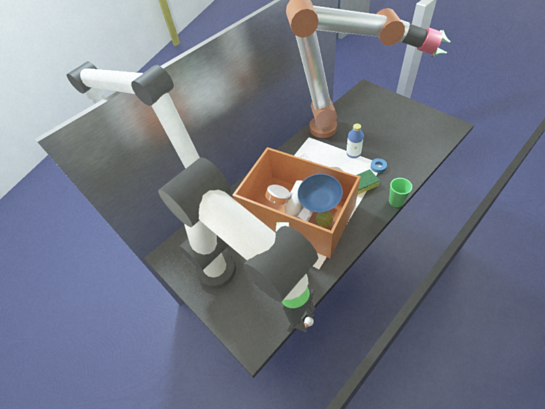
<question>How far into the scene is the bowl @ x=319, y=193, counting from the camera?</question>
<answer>1.25 meters</answer>
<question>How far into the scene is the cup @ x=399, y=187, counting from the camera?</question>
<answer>1.33 meters</answer>
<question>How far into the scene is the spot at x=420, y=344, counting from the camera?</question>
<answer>1.84 meters</answer>
